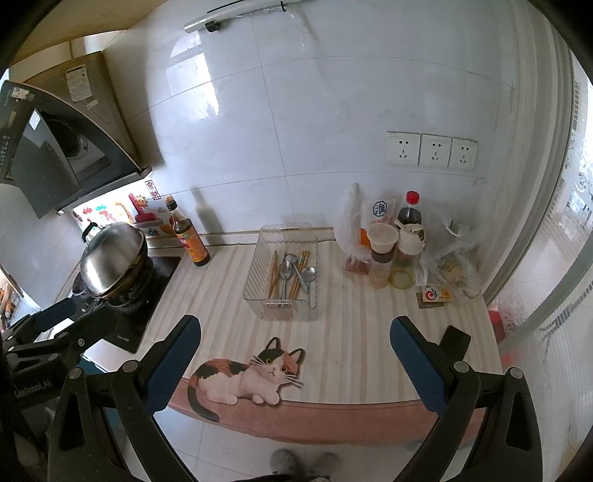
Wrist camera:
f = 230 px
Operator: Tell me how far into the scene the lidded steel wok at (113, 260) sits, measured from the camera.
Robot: 55.4 centimetres
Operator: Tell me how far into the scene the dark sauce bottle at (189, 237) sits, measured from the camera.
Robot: 66.0 centimetres
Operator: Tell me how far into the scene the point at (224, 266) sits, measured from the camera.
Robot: 72.2 centimetres
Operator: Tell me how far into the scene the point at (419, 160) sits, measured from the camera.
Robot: 48.5 centimetres
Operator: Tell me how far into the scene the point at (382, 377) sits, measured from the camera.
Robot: 41.1 centimetres
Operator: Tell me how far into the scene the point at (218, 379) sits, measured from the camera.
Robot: 45.8 centimetres
